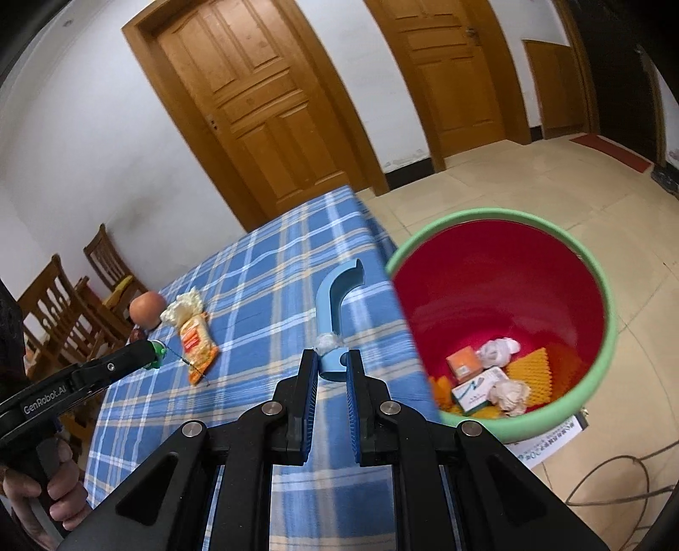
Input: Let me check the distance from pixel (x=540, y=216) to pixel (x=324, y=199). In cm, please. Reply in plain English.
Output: The vector from pixel (x=540, y=216) to pixel (x=324, y=199) has a length of 109.7 cm.
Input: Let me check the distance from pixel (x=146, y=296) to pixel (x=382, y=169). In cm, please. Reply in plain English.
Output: The vector from pixel (x=146, y=296) to pixel (x=382, y=169) has a length of 152.1 cm.
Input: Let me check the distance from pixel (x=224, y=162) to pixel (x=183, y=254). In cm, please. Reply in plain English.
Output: The vector from pixel (x=224, y=162) to pixel (x=183, y=254) has a length of 72.7 cm.
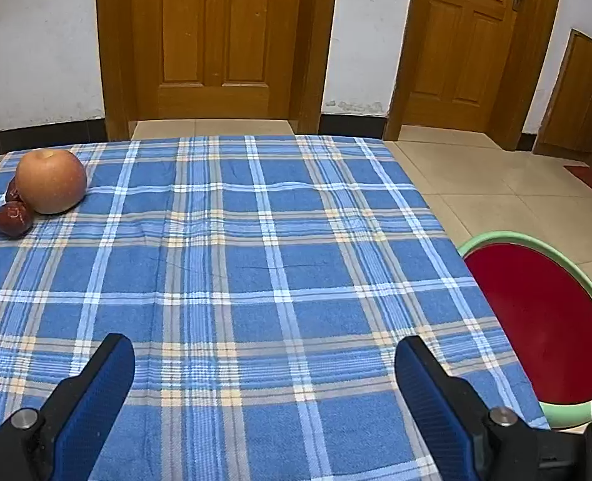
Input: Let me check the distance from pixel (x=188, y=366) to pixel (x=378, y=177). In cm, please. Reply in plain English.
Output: The vector from pixel (x=188, y=366) to pixel (x=378, y=177) has a length of 31.3 cm.
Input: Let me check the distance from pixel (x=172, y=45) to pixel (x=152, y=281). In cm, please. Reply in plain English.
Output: The vector from pixel (x=172, y=45) to pixel (x=152, y=281) has a length of 163.8 cm.
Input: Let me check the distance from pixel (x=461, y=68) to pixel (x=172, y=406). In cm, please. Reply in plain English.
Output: The vector from pixel (x=461, y=68) to pixel (x=172, y=406) has a length of 225.3 cm.
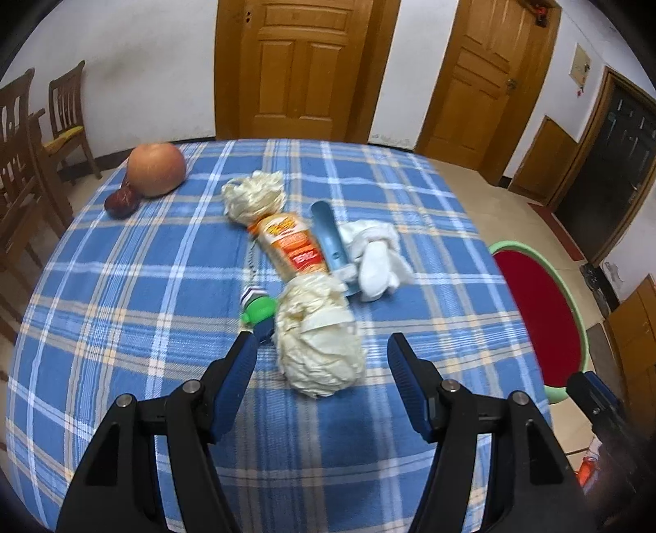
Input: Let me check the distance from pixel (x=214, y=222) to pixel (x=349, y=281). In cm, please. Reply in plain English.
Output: The vector from pixel (x=214, y=222) to pixel (x=349, y=281) has a length of 14.8 cm.
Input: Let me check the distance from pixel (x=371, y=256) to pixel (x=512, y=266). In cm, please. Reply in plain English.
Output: The vector from pixel (x=371, y=256) to pixel (x=512, y=266) has a length of 30.9 cm.
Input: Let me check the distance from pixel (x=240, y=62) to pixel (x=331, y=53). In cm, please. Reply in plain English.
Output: The vector from pixel (x=240, y=62) to pixel (x=331, y=53) has a length of 58.0 cm.
